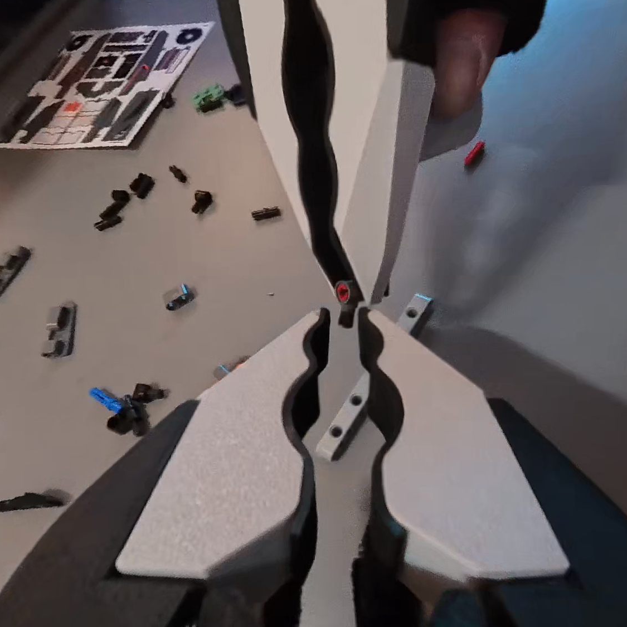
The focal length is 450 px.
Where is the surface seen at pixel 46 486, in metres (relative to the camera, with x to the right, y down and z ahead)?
(-0.128, 0.087, 0.222)

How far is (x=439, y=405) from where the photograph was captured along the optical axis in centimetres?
8.9

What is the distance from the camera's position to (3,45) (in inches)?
19.53

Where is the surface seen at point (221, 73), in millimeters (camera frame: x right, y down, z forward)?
(-65, -175, 367)

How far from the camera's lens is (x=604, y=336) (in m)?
0.179

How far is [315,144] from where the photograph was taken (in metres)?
0.141

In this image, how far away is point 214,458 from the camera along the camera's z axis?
80 millimetres

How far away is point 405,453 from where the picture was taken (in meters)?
0.078

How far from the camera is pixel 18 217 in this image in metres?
0.346

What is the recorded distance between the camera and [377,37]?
110 mm

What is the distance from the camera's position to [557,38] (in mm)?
281
